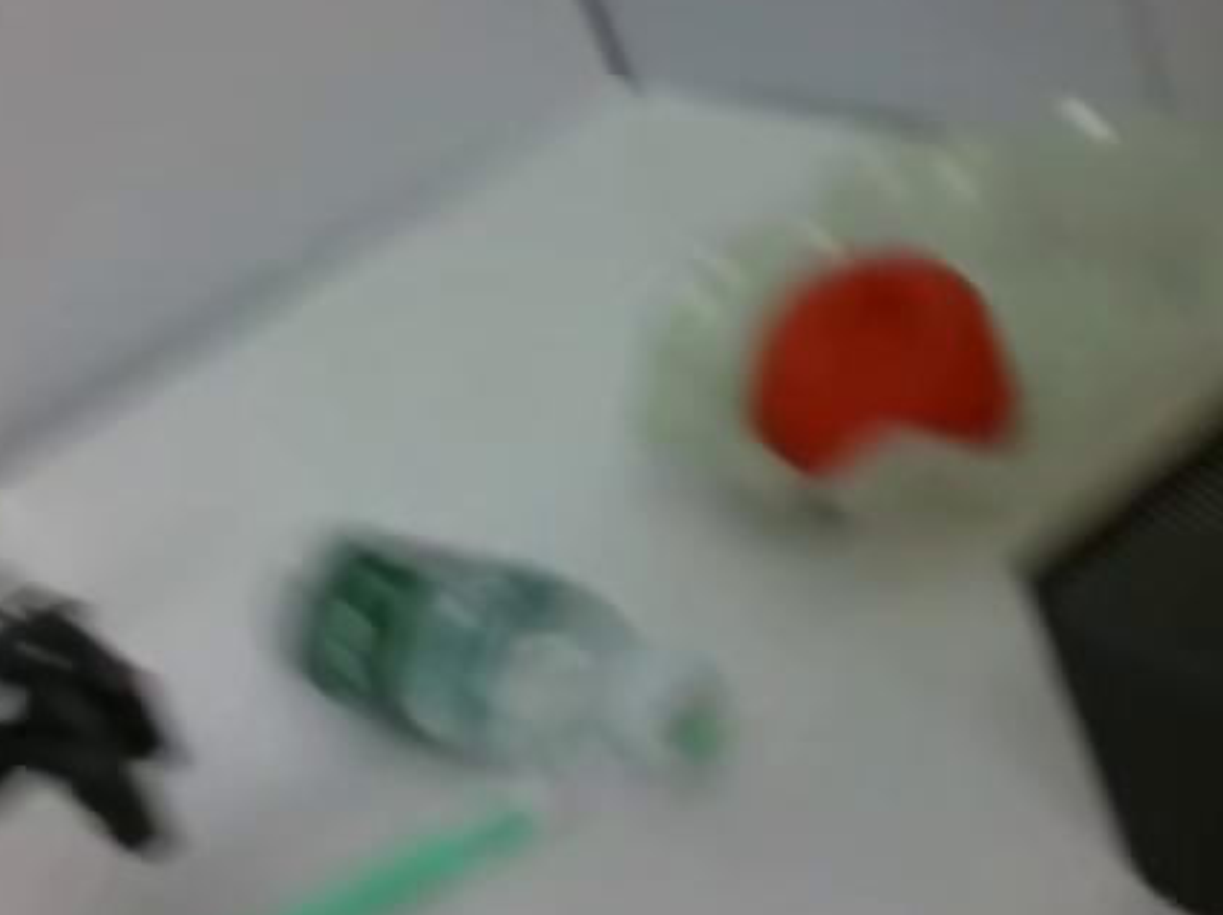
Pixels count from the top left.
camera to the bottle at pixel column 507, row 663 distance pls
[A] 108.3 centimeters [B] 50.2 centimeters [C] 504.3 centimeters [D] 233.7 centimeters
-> [B] 50.2 centimeters
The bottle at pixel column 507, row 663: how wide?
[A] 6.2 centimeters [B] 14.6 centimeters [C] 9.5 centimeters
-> [A] 6.2 centimeters
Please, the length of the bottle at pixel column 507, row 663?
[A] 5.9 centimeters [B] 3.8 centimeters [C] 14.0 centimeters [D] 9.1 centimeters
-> [C] 14.0 centimeters
